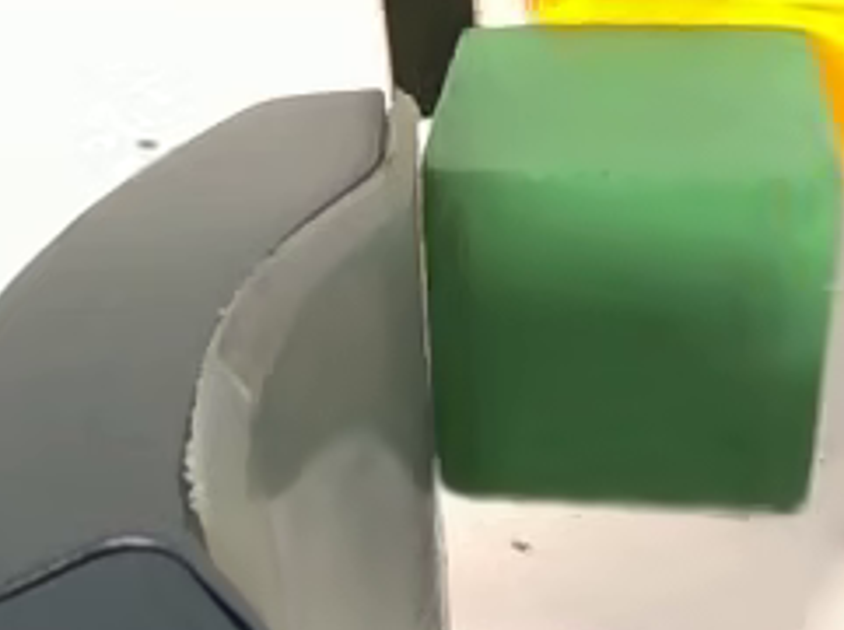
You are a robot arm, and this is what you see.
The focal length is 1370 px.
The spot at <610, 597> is 0.0 centimeters above the table.
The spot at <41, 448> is 17.6 centimeters above the table.
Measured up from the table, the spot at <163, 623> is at 18.7 centimeters.
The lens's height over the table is 23.5 centimeters.
